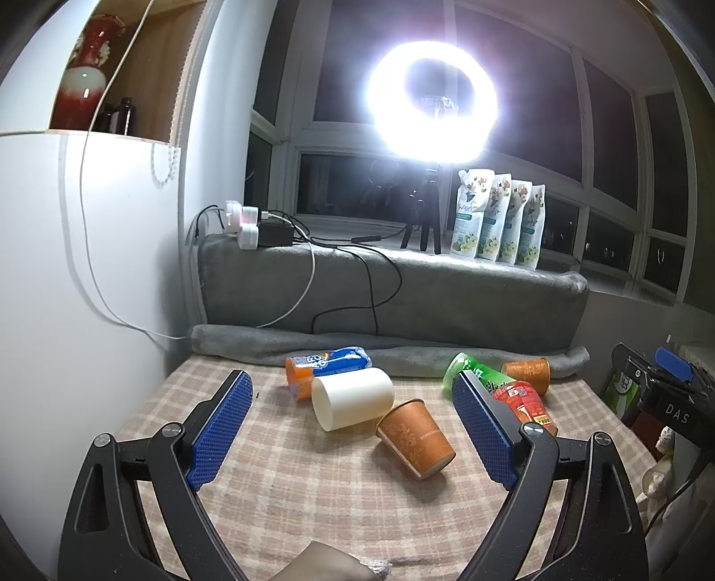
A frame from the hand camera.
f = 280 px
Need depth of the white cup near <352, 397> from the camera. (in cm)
Somewhere near 32.3 cm.

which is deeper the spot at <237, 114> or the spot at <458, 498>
The spot at <237, 114>, I'd say.

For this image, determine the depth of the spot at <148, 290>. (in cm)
Roughly 38.4 cm from the viewpoint.

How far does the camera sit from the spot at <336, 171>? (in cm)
115.7 cm, roughly.

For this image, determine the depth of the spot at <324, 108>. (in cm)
It's roughly 101.9 cm from the lens.

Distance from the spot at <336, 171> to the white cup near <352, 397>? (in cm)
My estimate is 108.7 cm.

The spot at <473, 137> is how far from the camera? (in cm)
46.3 cm.

